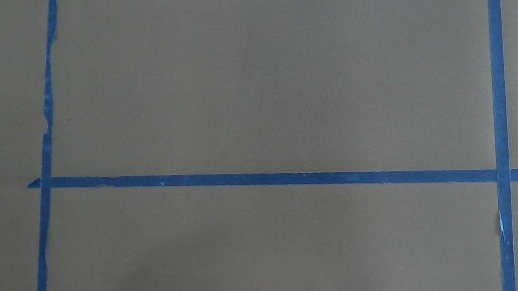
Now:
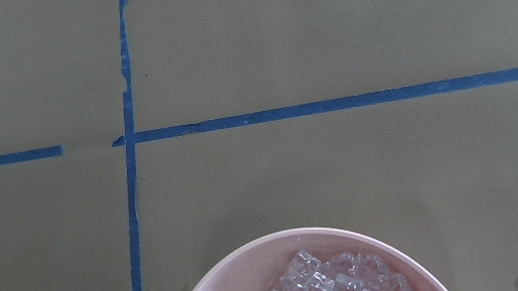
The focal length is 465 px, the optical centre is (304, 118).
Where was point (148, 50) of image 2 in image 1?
[72, 95]
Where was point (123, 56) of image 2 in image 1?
[46, 96]
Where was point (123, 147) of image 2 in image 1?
[38, 190]
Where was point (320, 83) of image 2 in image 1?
[238, 155]
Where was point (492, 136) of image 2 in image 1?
[390, 232]
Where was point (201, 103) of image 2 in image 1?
[120, 157]
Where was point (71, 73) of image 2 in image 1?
out of view
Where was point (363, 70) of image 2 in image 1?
[281, 150]
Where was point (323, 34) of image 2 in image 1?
[247, 107]
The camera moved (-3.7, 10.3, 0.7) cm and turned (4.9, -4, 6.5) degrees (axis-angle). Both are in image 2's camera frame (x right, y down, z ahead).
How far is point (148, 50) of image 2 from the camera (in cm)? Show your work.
In image 1: (72, 95)
Lens distortion: small
Corrected for the turn = (72, 95) rotated by (-4.9, 4, -6.5) degrees = (112, 159)
Disparity in y = 159 − 50 = 109 px
Pixels from centre = 159 − 118 = 41 px
Depth = (focal length × move down − pixels from centre × move ahead) / disparity = (465 × 10.3 − 41 × 0.7) / 109 = (4789.5 − 28.7) / 109 = 4760.8 / 109 = 43.7 cm
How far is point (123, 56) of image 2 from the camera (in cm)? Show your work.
In image 1: (46, 96)
Lens distortion: small
Corrected for the turn = (46, 96) rotated by (-4.9, 4, -6.5) degrees = (88, 162)
Disparity in y = 162 − 56 = 106 px
Pixels from centre = 162 − 118 = 44 px
Depth = (focal length × move down − pixels from centre × move ahead) / disparity = (465 × 10.3 − 44 × 0.7) / 106 = (4789.5 − 30.8) / 106 = 4758.7 / 106 = 44.9 cm
